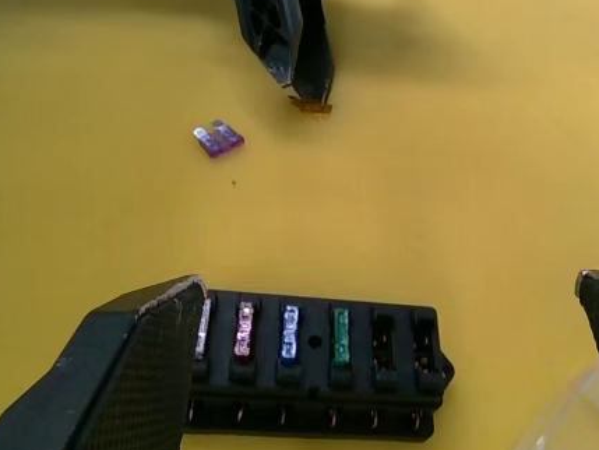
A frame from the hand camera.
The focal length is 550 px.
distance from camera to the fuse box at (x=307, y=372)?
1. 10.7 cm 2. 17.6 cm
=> 2. 17.6 cm
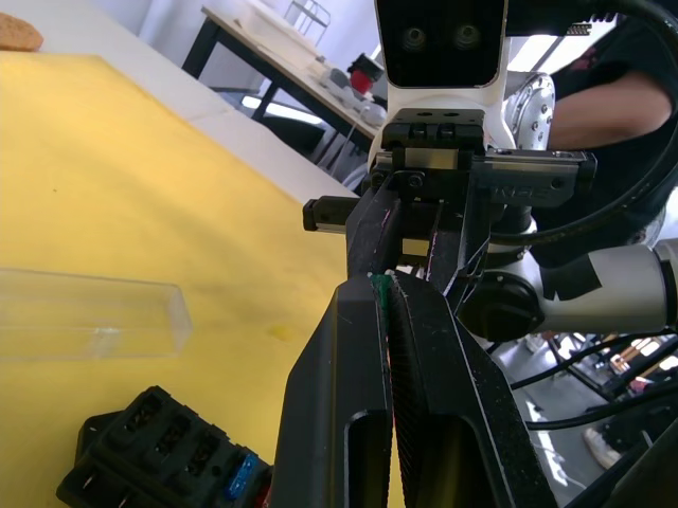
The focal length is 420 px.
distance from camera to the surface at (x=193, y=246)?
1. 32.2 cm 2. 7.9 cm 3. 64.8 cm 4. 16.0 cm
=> 1. 32.2 cm
